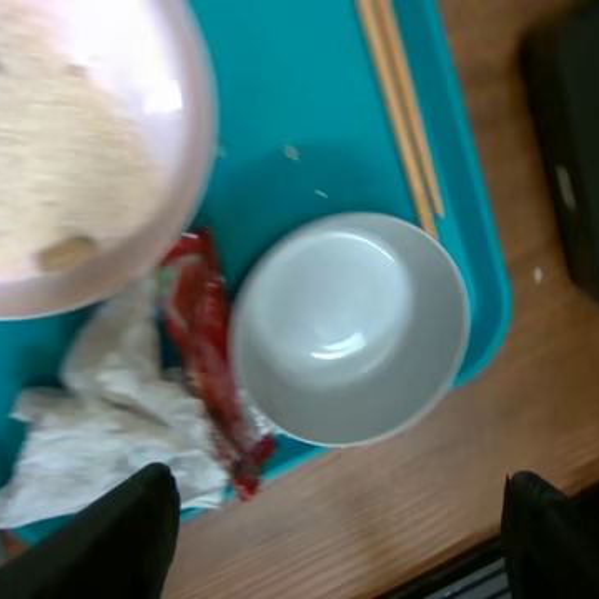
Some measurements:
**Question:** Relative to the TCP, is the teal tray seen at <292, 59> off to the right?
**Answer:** no

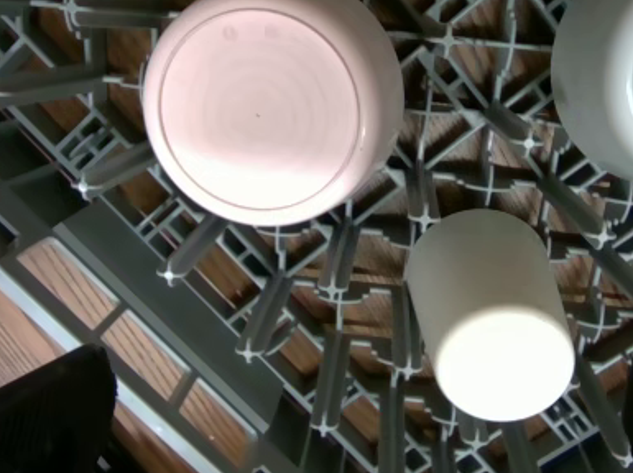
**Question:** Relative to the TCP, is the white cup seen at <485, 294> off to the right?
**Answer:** yes

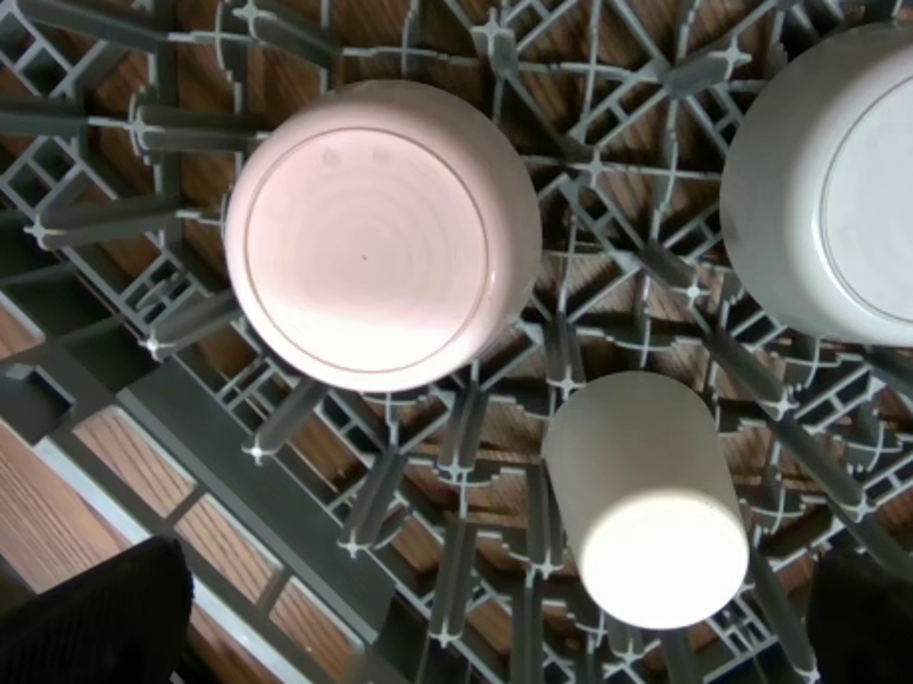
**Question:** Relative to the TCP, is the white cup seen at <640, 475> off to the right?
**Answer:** yes

